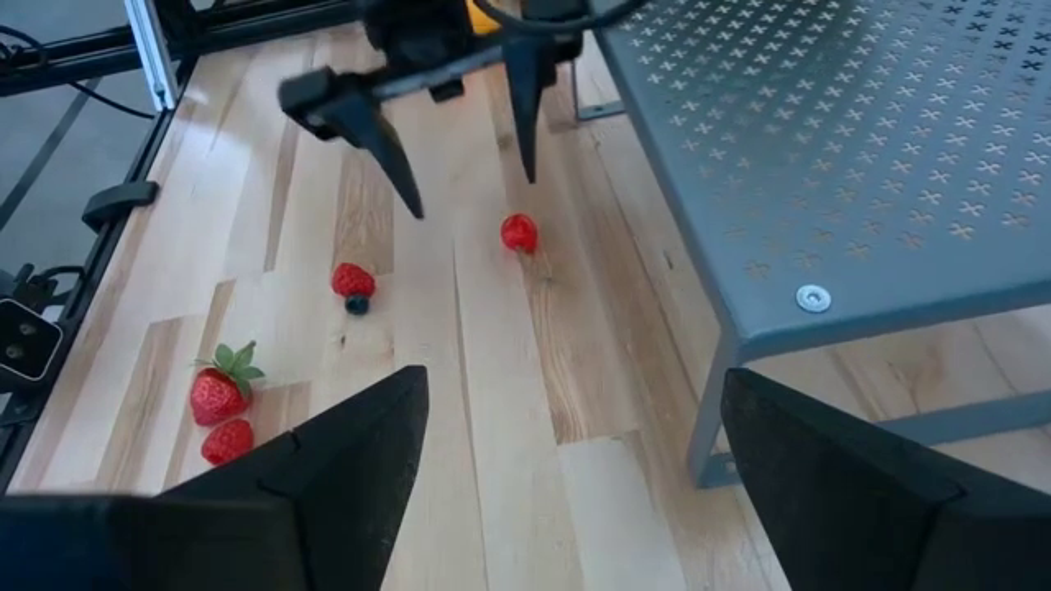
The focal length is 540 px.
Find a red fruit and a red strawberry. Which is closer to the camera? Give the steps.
Red fruit: pixel (352, 279), depth ≈ 34.7 cm
Red strawberry: pixel (227, 444), depth ≈ 28.5 cm
Depths: 28.5 < 34.7
Closer: red strawberry
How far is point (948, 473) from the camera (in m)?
0.064
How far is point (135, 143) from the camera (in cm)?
51.6
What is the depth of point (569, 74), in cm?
48.2
